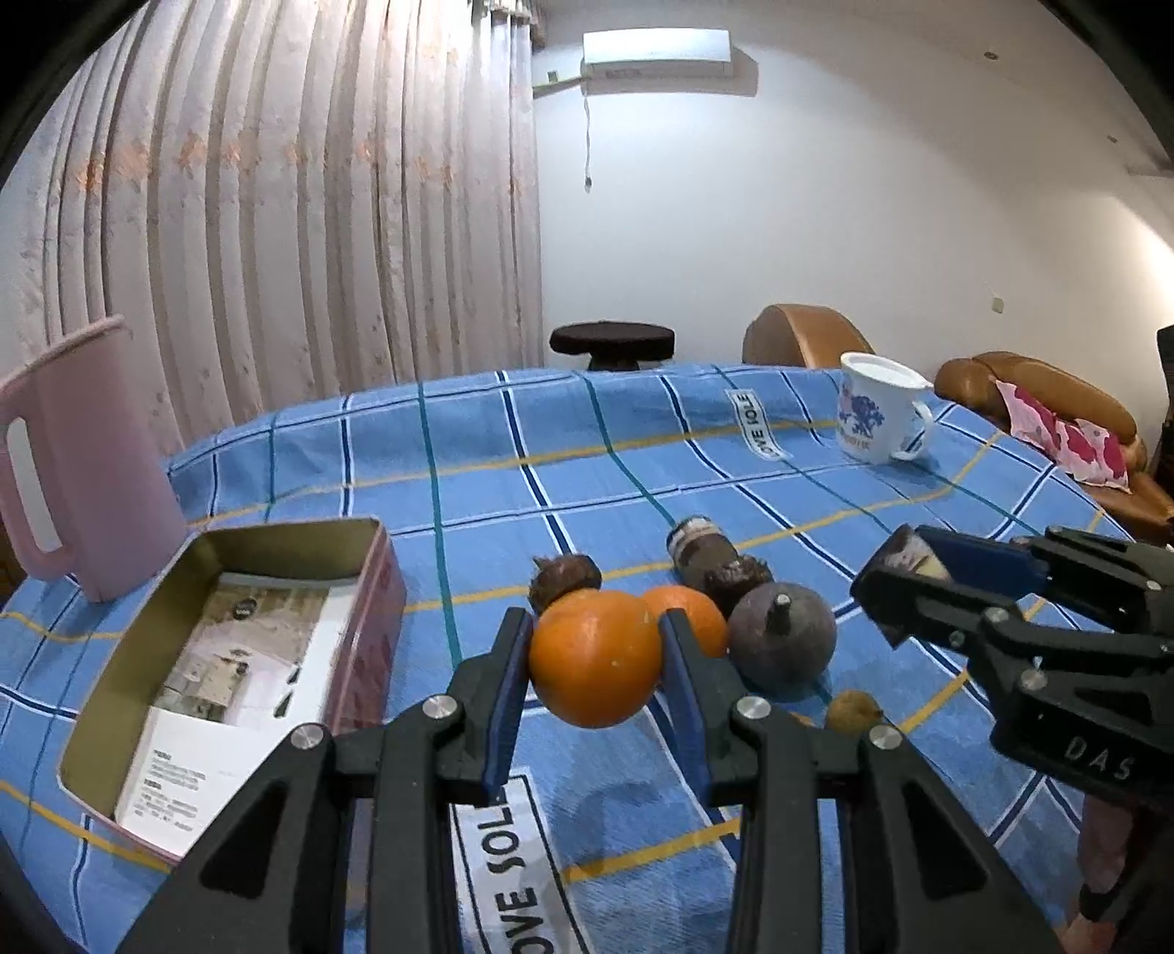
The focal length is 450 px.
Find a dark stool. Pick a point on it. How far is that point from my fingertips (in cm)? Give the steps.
Where the fingertips would meet: pixel (590, 624), depth ≈ 13.1 cm
Dark stool: pixel (613, 342), depth ≈ 200.1 cm
Forward = object depth - fingertip depth = 200.1 - 13.1 = 187.0 cm
Right of the fingertips ≈ 10.4 cm
Down from the fingertips ≈ -79.7 cm
Total distance = √(forward² + right² + down²) = √(187.0² + 10.4² + (-79.7)²) = 203.5 cm
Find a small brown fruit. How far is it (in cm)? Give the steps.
Position in the image: (566, 577)
Opposite edges: (529, 590), (592, 560)
Span in pixels = √((592 - 529)² + (590 - 560)²) = 70 px
Physical span ≈ 3.5 cm
Distance = focal length × physical span / span in pixels = 450 × 3.5 / 70 = 22.5 cm
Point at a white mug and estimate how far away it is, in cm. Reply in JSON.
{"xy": [877, 419], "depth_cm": 38.0}
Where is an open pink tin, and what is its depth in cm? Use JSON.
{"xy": [367, 624], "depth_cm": 17.8}
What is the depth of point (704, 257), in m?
2.251
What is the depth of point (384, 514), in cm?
32.0
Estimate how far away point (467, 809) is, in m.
0.137
